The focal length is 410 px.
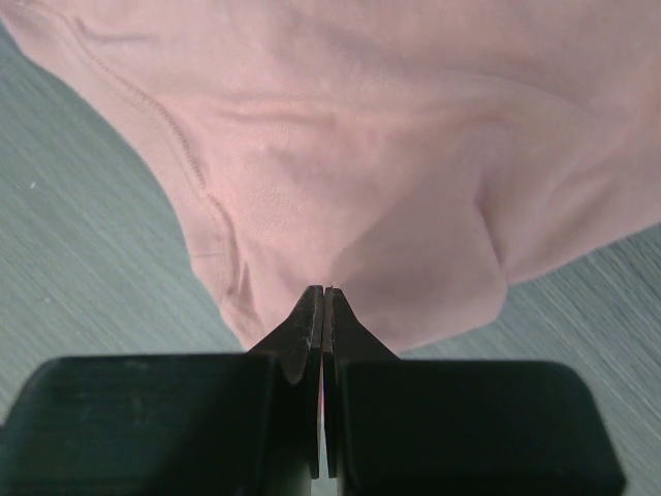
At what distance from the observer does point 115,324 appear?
0.23m

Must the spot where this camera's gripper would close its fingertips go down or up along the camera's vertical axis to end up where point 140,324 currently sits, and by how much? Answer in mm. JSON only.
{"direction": "down", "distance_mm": 26}

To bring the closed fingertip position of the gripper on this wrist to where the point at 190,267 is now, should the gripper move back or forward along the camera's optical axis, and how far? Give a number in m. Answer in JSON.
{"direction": "forward", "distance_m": 0.063}

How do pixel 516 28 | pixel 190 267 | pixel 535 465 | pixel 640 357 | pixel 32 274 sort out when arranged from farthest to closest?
pixel 32 274
pixel 190 267
pixel 640 357
pixel 516 28
pixel 535 465

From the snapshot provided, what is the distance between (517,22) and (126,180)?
0.19m

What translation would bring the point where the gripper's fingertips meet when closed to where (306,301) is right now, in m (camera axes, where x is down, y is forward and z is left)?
(-0.001, -0.024, 0.005)

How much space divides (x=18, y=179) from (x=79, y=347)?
104 mm

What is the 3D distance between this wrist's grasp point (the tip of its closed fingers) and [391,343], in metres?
0.04

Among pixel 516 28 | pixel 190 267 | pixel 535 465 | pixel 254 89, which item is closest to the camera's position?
pixel 535 465

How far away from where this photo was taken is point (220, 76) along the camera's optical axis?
15.4cm

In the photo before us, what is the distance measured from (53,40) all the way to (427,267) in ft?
0.64

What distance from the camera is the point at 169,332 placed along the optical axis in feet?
0.75

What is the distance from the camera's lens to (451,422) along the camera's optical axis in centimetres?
3.2

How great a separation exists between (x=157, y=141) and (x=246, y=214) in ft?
0.18

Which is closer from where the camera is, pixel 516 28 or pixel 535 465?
pixel 535 465

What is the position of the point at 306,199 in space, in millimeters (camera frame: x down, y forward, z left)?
(-19, 158, 10)

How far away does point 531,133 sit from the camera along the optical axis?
13.6 centimetres

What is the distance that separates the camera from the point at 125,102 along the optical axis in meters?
0.18

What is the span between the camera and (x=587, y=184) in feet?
0.45

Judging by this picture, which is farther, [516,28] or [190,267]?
[190,267]

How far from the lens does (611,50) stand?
0.421ft

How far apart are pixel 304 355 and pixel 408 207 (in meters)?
0.08

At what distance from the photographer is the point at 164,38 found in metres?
0.16

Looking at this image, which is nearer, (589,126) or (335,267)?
(589,126)

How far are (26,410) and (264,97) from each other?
0.14m

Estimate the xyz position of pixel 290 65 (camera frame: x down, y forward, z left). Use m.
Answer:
(-0.064, 0.143, 0.015)

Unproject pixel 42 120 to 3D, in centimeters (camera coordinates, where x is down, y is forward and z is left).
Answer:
(-6.6, 20.7, 15.0)
